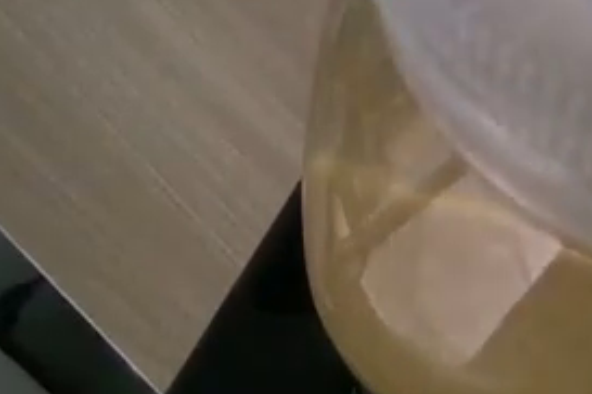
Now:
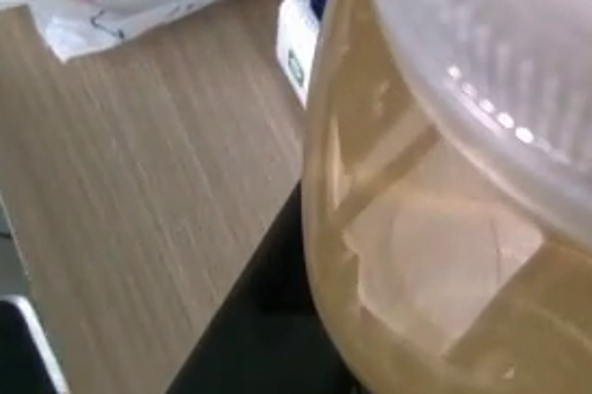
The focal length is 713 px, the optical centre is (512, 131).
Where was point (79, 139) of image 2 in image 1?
out of view
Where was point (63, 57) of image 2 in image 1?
out of view
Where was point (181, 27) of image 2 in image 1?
out of view
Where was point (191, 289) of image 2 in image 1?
out of view
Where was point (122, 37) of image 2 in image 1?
out of view
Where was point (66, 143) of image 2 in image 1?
out of view
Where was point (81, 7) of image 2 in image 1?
out of view
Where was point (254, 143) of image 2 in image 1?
out of view
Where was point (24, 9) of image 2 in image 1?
out of view
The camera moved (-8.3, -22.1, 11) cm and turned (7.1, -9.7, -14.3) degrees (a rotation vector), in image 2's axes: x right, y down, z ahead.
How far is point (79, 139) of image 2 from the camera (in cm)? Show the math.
Match in image 1: out of view, so can't triangulate
Depth by eye ≈ 34.1 cm
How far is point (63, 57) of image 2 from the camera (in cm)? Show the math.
Match in image 1: out of view, so can't triangulate
Depth by eye ≈ 35.4 cm
